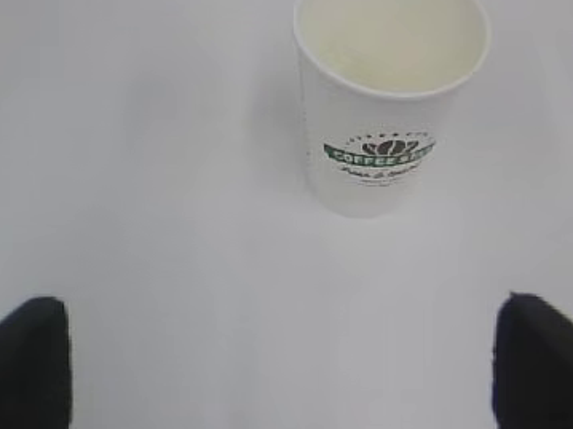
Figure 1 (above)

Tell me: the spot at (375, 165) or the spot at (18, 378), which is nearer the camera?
spot at (18, 378)
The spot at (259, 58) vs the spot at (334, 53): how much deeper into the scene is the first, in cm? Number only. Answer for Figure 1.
8.4
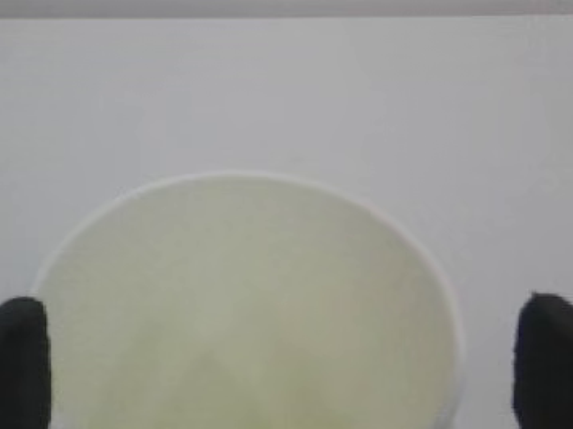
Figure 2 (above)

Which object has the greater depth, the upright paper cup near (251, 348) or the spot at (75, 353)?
upright paper cup near (251, 348)
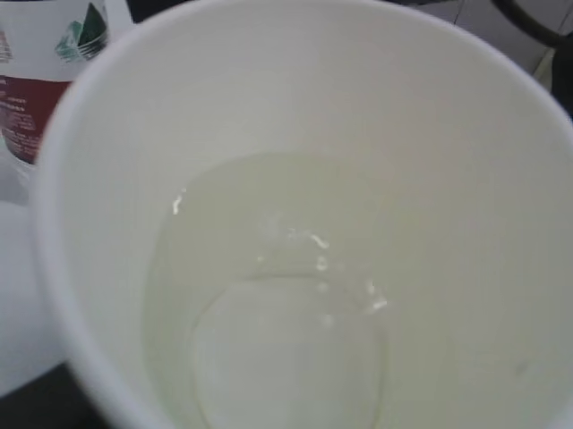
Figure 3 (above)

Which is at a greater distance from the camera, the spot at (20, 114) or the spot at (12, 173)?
spot at (12, 173)
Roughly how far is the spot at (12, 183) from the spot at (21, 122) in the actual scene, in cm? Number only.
7.7
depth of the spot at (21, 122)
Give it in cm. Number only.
20.2
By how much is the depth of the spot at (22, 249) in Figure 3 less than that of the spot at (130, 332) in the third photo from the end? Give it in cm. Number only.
14.8
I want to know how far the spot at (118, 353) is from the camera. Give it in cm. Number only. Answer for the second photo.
20.5
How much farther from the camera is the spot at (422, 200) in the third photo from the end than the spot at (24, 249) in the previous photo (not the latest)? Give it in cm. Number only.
9.9
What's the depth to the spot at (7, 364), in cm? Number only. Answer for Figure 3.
19.3
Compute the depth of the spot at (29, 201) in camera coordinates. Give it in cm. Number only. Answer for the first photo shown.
42.0
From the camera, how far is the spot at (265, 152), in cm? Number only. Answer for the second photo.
40.6
